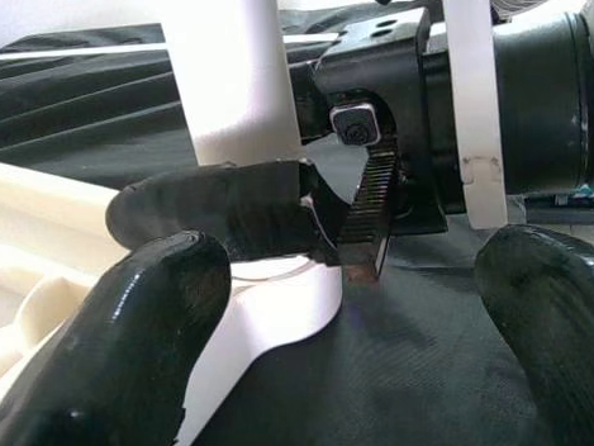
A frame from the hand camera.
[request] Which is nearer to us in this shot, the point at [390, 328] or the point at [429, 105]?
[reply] The point at [429, 105].
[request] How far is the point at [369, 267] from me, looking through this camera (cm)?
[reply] 11.5 centimetres.
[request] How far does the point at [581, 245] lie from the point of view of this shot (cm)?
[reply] 7.7 centimetres.
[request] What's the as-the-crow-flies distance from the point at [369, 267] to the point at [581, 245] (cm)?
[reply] 4.7 centimetres.
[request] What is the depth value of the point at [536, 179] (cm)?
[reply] 12.2 centimetres.
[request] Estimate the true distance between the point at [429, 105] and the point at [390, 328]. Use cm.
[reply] 11.9 centimetres.
